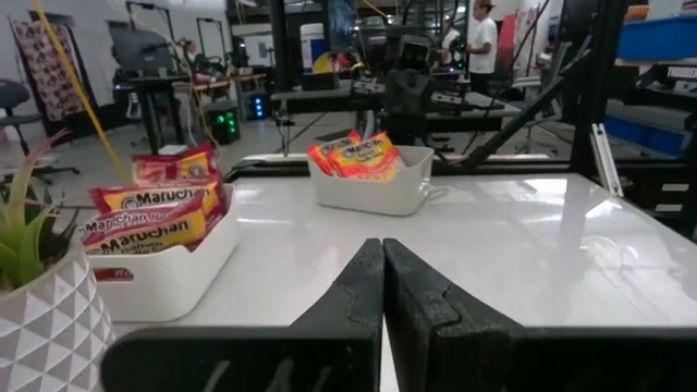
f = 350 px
The surface at [148, 310] lies at roughly 34.5 cm from the camera.
The surface at [643, 52] is at a depth of 238.7 cm.
The distance from the camera to the surface at [405, 291] is 7.6 cm.
